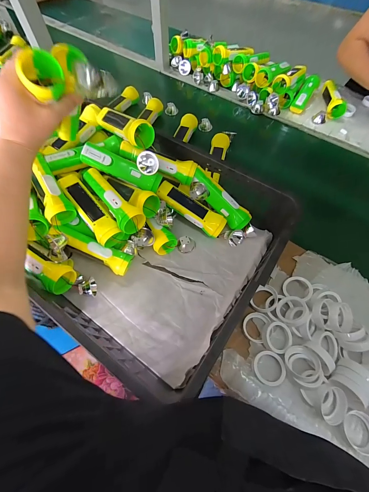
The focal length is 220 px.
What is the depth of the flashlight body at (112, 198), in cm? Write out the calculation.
Opposite edges: (91, 167), (138, 230)
Real size ≈ 15.2 cm
Size in pixels = √((138 − 91)² + (230 − 167)²) = 79 px
Depth = focal length × real size / size in pixels = 220 × 15.2 / 79 = 42.3 cm
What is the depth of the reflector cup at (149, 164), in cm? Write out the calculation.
Opposite edges: (147, 150), (147, 175)
Real size ≈ 5.1 cm
Size in pixels = 175 − 150 = 25 px
Depth = focal length × real size / size in pixels = 220 × 5.1 / 25 = 44.9 cm
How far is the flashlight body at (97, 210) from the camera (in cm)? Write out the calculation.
Opposite edges: (64, 175), (120, 249)
Real size ≈ 18.5 cm
Size in pixels = √((120 − 64)² + (249 − 175)²) = 93 px
Depth = focal length × real size / size in pixels = 220 × 18.5 / 93 = 43.8 cm
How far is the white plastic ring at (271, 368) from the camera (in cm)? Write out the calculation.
Opposite edges: (269, 350), (269, 386)
Real size ≈ 6.2 cm
Size in pixels = 386 − 350 = 36 px
Depth = focal length × real size / size in pixels = 220 × 6.2 / 36 = 37.9 cm
